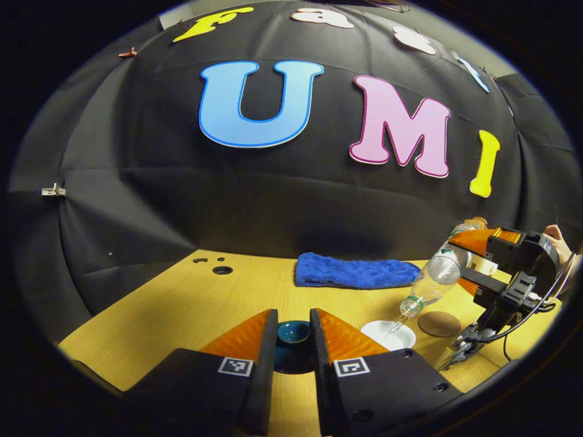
The blue cloth near <356, 273> has a depth from the camera of 49.4 cm.
The dark teal teacup lid near <293, 335> and the wooden table near <192, 304> sit about 29.0 cm from each other.
The distance between the lens and the wooden table near <192, 304> is 30.7 cm.
From the viewpoint of this photo, the dark teal teacup lid near <293, 335> is 11.2 cm away.
The round brown coaster near <439, 323> lies at a distance from the blue cloth near <356, 273> of about 28.4 cm.
The depth of the spot at <193, 269> is 46.4 cm.
The depth of the spot at <300, 167> is 47.8 cm.
Comparing the spot at <334, 193> and the round brown coaster near <439, 323>, the more distant object is the spot at <334, 193>.
